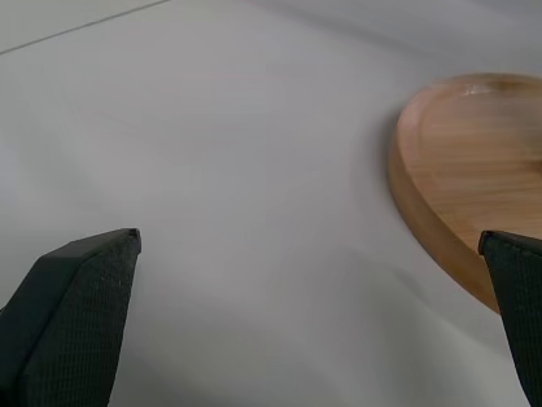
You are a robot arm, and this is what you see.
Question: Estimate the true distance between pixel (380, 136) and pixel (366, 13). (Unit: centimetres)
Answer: approx. 10.8 centimetres

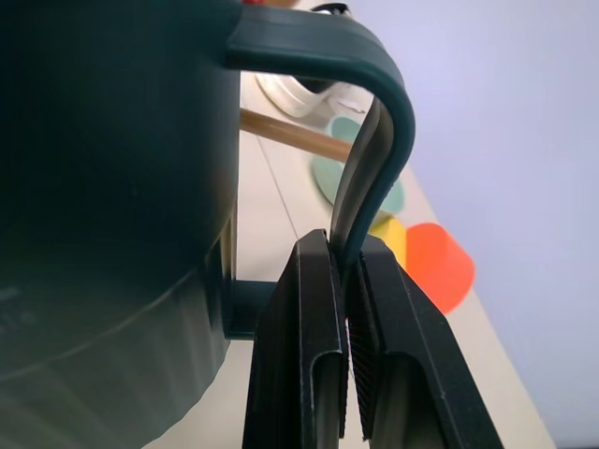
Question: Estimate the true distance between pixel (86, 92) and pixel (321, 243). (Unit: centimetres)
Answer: approx. 5.3 centimetres

